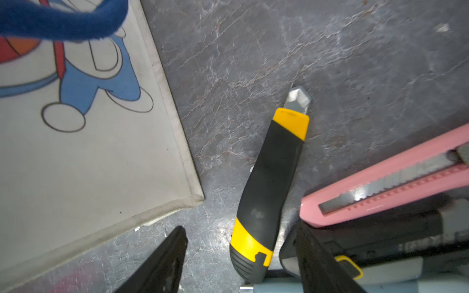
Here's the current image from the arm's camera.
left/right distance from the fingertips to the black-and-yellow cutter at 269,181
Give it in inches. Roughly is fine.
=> 1 to the right
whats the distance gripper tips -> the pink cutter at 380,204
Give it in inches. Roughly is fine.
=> 4
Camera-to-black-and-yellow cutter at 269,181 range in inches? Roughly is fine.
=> 5
